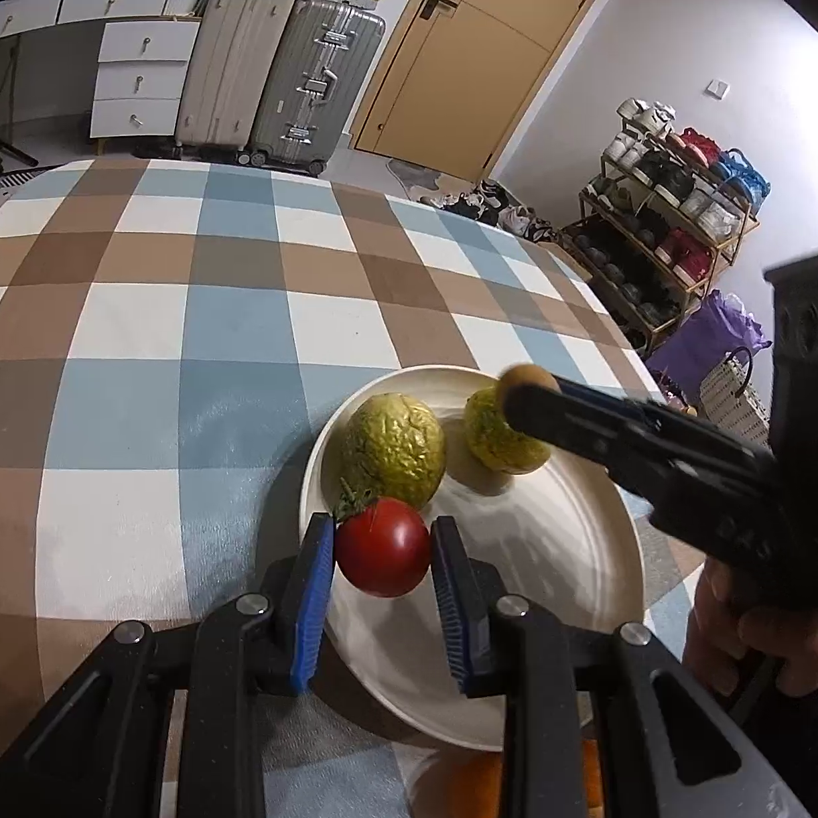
1. The red tomato at (384, 557) is where the white plate at (581, 536) has to end up. Which way does it move, left or right?
left
2. Depth from the camera, the white plate at (581, 536) as reference: is the red tomato at (384, 557) closer or farther?
closer
